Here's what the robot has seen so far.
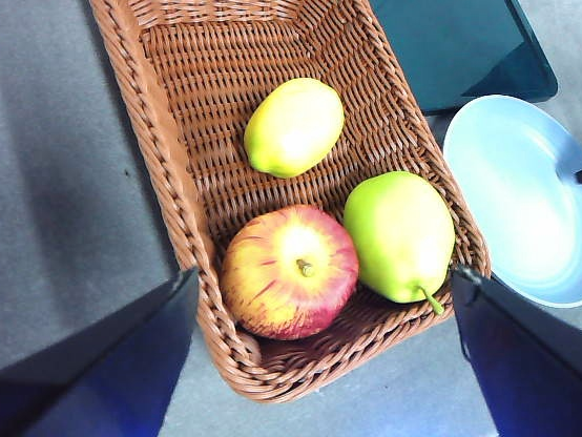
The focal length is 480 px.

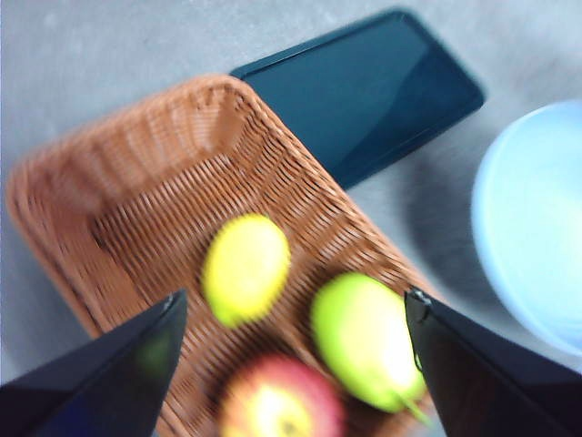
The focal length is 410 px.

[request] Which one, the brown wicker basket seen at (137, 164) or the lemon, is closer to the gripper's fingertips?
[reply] lemon
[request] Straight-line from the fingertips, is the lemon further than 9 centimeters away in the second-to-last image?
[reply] Yes
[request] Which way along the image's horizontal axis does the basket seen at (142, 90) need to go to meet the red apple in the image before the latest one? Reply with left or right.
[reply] right
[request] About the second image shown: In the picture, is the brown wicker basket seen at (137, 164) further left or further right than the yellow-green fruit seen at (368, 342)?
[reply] left
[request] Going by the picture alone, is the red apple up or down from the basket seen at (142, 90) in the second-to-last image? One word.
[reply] down
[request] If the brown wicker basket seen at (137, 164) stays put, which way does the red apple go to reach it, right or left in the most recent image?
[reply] left
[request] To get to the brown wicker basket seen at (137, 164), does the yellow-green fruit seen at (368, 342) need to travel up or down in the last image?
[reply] up
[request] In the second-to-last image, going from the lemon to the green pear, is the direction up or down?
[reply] down
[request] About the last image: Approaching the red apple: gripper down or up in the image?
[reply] down
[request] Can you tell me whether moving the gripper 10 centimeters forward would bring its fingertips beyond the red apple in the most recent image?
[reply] Yes
